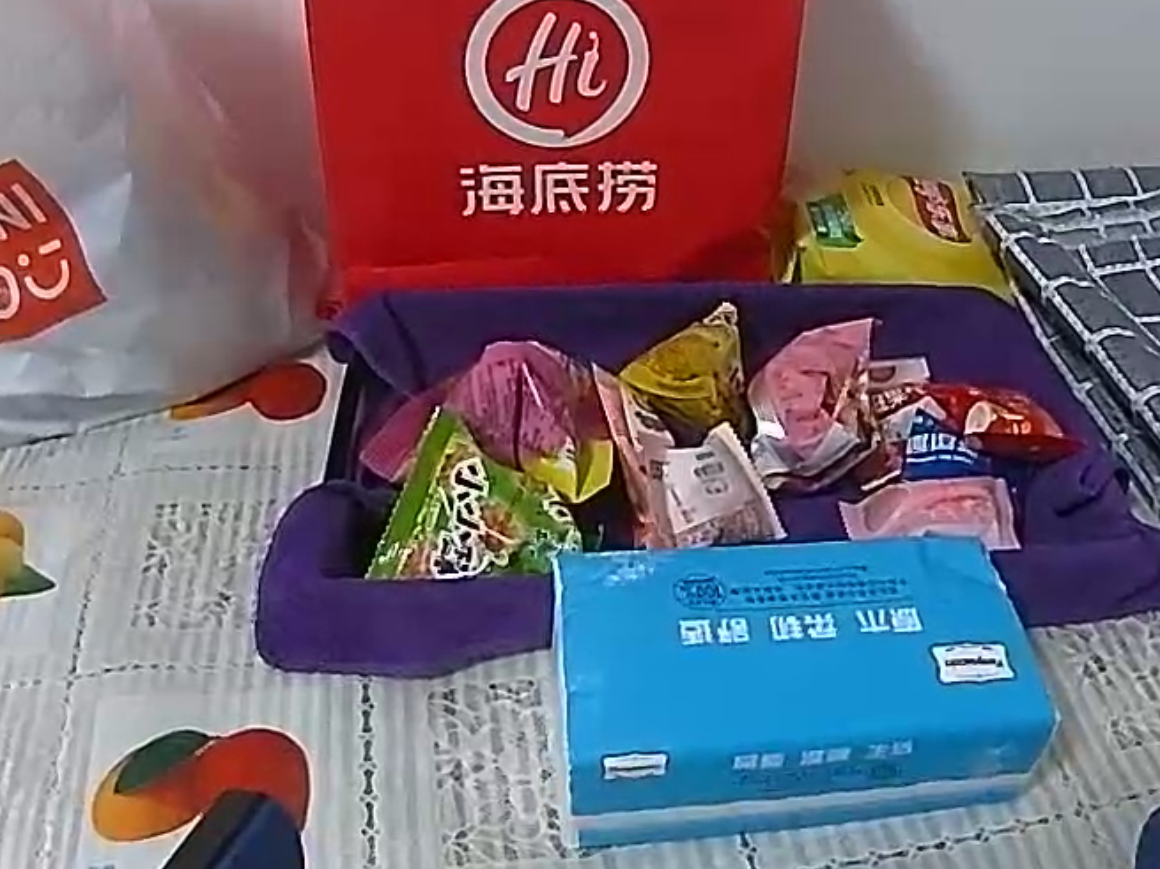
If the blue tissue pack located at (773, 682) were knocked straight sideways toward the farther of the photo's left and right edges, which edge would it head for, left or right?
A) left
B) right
A)
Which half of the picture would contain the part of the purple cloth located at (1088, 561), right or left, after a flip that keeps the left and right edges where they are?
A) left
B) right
B)
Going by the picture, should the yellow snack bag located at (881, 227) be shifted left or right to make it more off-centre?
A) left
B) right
B)
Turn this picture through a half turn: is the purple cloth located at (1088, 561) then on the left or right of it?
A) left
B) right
A)
